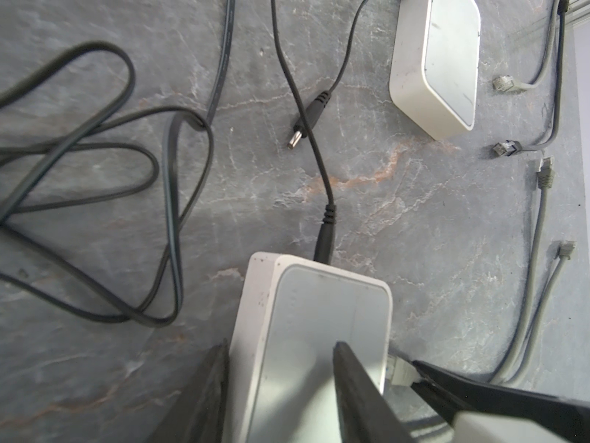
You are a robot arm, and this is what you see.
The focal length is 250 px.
[request] In this picture, how far from the camera is the loose barrel plug near 312,117?
A: 24 mm B: 71 mm C: 41 mm D: 121 mm
[reply] D
[request] Operator question: is the held plug near 401,373 to the gripper's left in this view?
A: Yes B: No
[reply] B
[request] What lateral offset separates the loose barrel plug near 312,117 from the gripper's fingertips?
[reply] 20 mm to the right
[request] How far back from the lens is the held plug near 401,373?
A: 64 mm B: 138 mm
[reply] B
